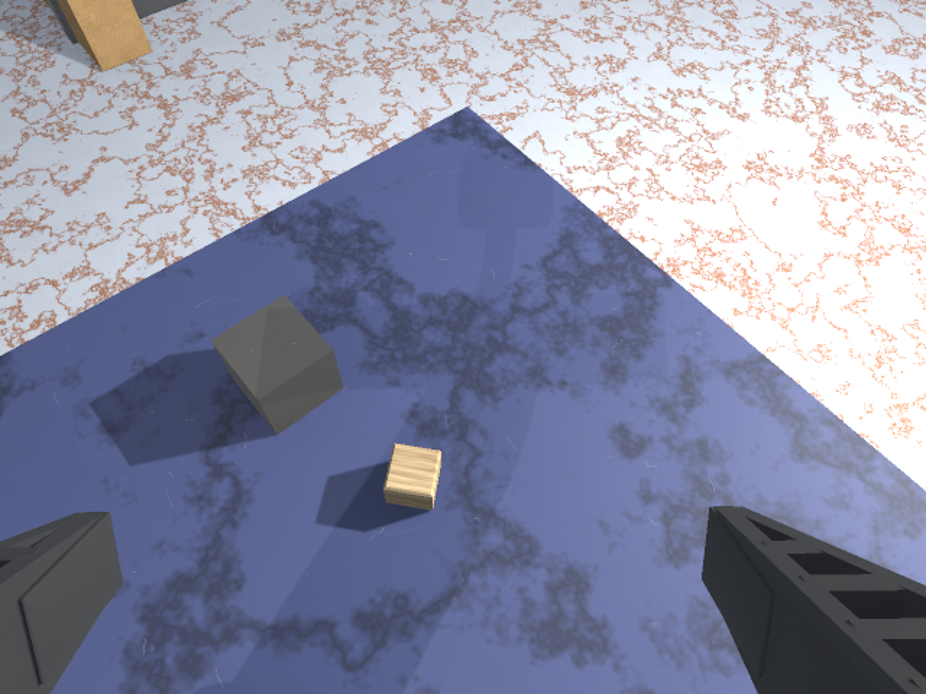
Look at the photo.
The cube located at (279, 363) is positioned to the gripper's left.
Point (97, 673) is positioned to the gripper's left.
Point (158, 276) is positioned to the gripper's left.
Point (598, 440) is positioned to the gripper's right.
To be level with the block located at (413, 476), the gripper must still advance 22.4 cm.
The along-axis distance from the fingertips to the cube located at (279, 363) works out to 24.8 cm.
